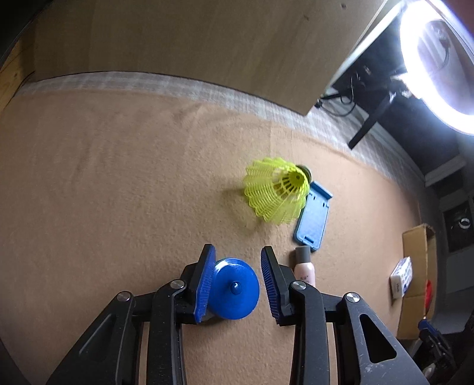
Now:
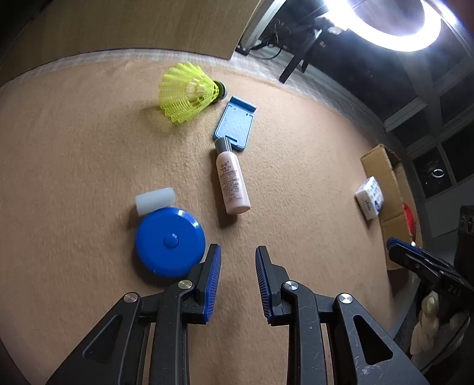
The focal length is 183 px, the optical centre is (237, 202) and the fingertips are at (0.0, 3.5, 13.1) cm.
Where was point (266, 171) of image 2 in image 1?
[329, 270]
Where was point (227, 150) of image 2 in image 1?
[307, 261]
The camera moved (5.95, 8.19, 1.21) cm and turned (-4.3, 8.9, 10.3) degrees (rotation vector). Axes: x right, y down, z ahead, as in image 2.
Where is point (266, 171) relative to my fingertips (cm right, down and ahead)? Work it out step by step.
In image 1: (329, 270)
Lens distortion: too large to triangulate
Estimated depth ≈ 19.6 cm
Right of the camera = (x - centre x) * depth / focal length = (266 - 237) * 19.6 / 183 = 3.1 cm
Down from the camera = (y - centre y) * depth / focal length = (171 - 202) * 19.6 / 183 = -3.3 cm
From the fingertips = (right, down, depth) - fingertips = (3.1, -3.3, 19.6) - (0.0, 3.5, 13.1) = (3.1, -6.8, 6.5) cm
Between the fingers? no
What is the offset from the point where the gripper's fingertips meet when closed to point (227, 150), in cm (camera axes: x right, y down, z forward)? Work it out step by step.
In image 1: (307, 261)
Lens distortion: small
With the camera's turn undone = (307, 261) rotated by (4.3, -8.9, -10.3) degrees = (283, 234)
Disparity in y = 234 - 150 = 84 px
Pixels from centre = 234 - 202 = 32 px
Depth = (focal length * move down - pixels from centre * move ahead) / disparity = (183 * 8.19 - 32 * 1.21) / 84 = (1498.77 - 38.72) / 84 = 1460.05 / 84 = 17.4 cm
Right of the camera = (x - centre x) * depth / focal length = (227 - 237) * 17.4 / 183 = -1.0 cm
Down from the camera = (y - centre y) * depth / focal length = (150 - 202) * 17.4 / 183 = -4.9 cm
From the fingertips = (right, down, depth) - fingertips = (-1.0, -4.9, 17.4) - (0.0, 3.5, 13.1) = (-1.0, -8.4, 4.3) cm
Between the fingers? no
